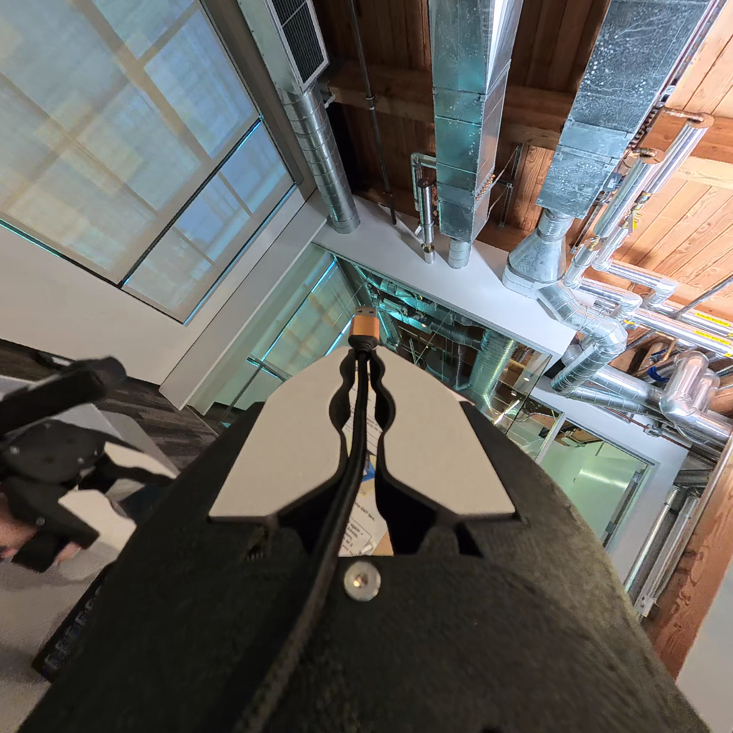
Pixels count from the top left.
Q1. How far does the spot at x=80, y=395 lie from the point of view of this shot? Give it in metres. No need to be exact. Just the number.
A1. 0.23

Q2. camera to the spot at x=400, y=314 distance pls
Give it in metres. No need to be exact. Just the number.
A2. 4.93

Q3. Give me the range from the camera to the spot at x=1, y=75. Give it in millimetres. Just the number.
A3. 1692

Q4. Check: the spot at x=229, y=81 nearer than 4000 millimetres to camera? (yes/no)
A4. yes

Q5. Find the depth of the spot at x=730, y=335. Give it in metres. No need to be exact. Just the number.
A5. 2.23

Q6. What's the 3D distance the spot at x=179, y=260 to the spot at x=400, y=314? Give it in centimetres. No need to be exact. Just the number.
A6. 306

